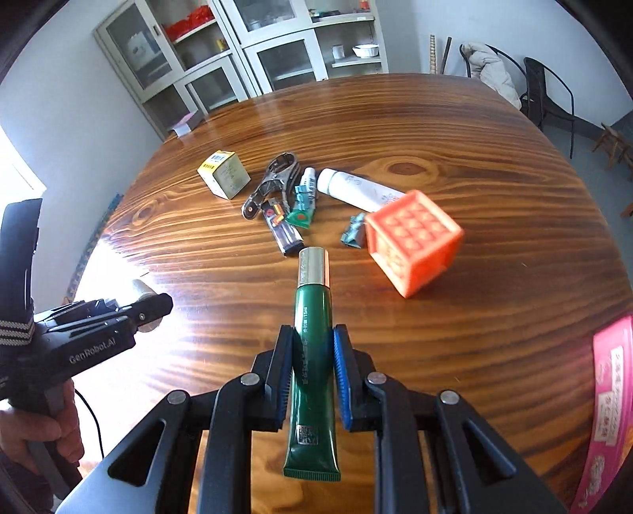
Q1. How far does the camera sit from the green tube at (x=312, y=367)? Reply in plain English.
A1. It's roughly 103 mm from the lens.

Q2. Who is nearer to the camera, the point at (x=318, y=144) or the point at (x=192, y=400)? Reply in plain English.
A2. Pretty sure it's the point at (x=192, y=400).

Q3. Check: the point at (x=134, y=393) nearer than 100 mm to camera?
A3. no

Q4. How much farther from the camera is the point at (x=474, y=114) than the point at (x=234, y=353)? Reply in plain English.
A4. Just about 95 mm.

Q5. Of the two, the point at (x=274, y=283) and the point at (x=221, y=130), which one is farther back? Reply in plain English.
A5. The farther one is the point at (x=221, y=130).

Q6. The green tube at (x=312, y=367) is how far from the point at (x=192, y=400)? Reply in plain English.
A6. Roughly 55 mm in a straight line.

